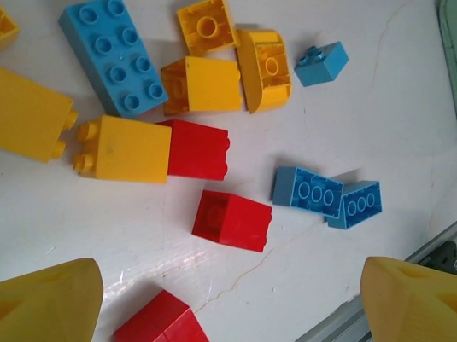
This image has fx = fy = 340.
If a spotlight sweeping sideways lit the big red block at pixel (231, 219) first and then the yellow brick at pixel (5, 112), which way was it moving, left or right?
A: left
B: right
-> A
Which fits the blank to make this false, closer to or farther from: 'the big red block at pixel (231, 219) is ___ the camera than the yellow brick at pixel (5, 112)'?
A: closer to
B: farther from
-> A
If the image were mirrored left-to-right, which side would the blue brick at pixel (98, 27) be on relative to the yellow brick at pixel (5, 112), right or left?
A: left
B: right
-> A
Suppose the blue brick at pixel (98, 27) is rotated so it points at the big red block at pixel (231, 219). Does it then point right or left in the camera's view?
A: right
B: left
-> A
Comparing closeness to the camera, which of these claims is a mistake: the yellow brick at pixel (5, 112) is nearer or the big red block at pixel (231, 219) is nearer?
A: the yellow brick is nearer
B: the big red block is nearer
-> B
